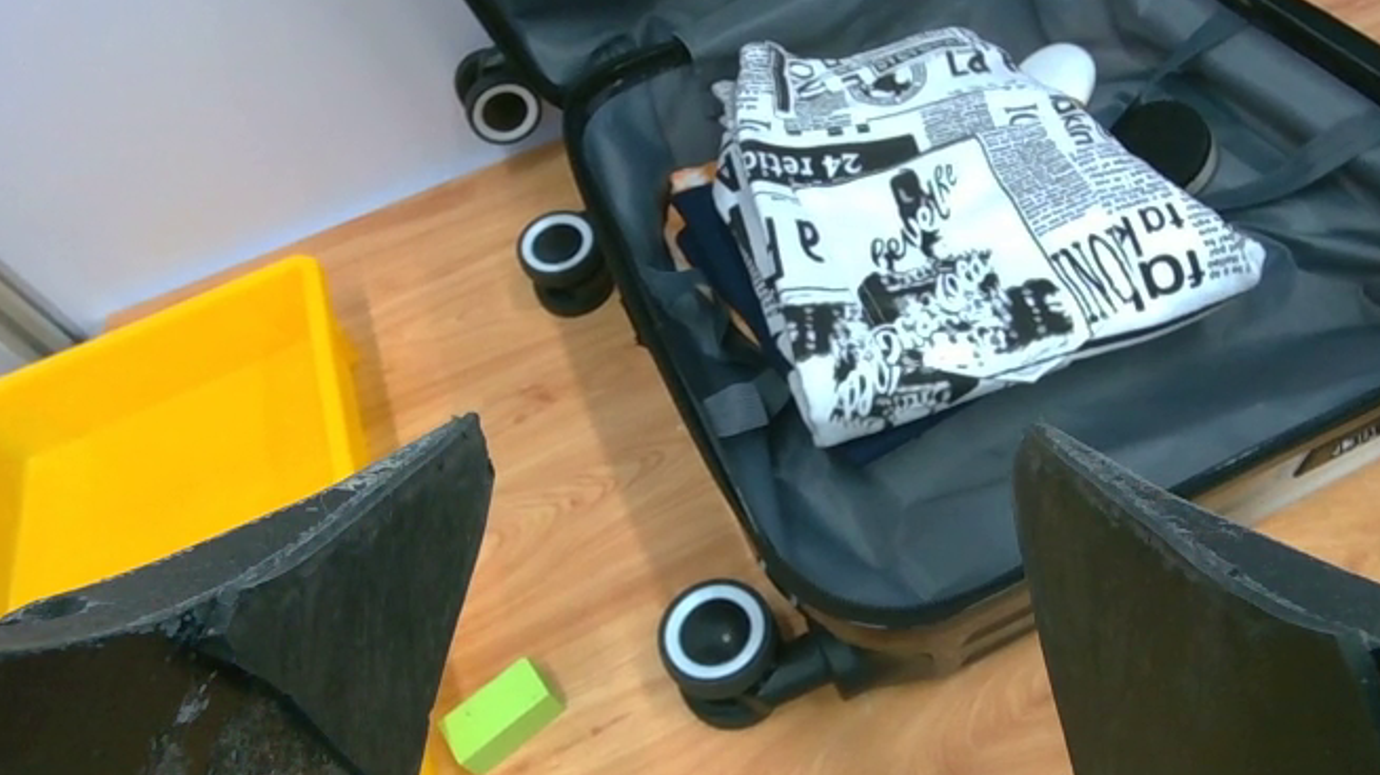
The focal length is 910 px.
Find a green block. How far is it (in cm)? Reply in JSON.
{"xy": [500, 712], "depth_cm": 42.7}
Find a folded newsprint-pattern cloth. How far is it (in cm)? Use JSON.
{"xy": [963, 243], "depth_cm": 46.5}
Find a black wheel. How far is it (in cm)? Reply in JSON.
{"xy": [719, 639], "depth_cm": 41.0}
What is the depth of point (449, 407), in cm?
57.6
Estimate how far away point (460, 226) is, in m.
0.682
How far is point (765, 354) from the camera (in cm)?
47.4
